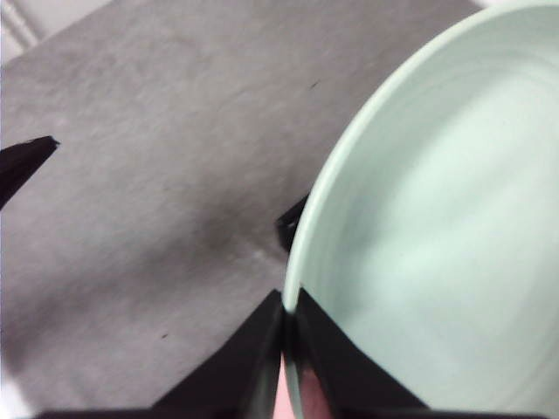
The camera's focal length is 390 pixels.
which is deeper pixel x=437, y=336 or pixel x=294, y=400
Pixel x=437, y=336.

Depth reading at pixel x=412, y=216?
15.2 centimeters.

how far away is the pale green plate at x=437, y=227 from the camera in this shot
15.7 centimeters.

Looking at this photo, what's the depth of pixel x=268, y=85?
55.8 centimeters.

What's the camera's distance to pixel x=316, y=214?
10.8 centimeters.

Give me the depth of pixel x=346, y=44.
57.6 centimeters.

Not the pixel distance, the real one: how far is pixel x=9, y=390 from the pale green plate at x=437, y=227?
48.7 centimeters.

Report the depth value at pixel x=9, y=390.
42.4 centimeters.

